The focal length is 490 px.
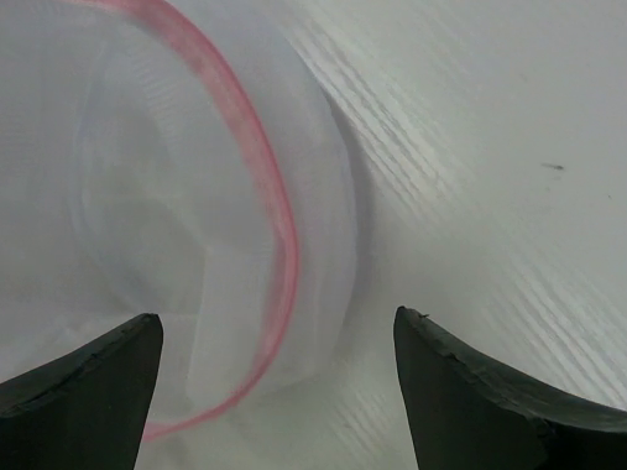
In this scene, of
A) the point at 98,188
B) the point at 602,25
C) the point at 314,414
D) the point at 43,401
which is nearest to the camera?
the point at 43,401

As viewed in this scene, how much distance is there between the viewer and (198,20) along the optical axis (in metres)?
0.248

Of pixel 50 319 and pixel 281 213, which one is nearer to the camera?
pixel 281 213

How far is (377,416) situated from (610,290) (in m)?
0.113

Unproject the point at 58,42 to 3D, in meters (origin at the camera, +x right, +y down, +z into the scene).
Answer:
(-0.139, -0.105, 0.265)

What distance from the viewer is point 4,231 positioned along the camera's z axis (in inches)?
10.78

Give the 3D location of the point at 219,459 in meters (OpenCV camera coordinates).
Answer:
(-0.049, 0.118, 0.249)

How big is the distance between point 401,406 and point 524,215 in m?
0.101

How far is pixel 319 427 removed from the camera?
23.4cm

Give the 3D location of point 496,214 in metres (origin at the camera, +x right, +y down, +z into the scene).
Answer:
(0.079, -0.009, 0.214)

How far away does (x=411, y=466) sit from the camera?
22.2 centimetres

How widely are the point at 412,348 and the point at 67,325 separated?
21.8 centimetres

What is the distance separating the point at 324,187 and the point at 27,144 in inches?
6.81

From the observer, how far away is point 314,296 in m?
0.235

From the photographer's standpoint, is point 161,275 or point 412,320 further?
point 161,275

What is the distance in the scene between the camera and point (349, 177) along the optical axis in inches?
9.10

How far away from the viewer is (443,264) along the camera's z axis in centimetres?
21.9

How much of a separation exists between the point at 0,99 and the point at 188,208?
13.3cm

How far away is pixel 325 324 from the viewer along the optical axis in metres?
0.234

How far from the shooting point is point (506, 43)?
0.213 metres

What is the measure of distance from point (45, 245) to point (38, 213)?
0.019m

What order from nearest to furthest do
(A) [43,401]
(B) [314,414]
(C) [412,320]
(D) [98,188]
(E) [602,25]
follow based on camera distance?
(A) [43,401]
(C) [412,320]
(E) [602,25]
(B) [314,414]
(D) [98,188]

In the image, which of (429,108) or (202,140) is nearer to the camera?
(429,108)
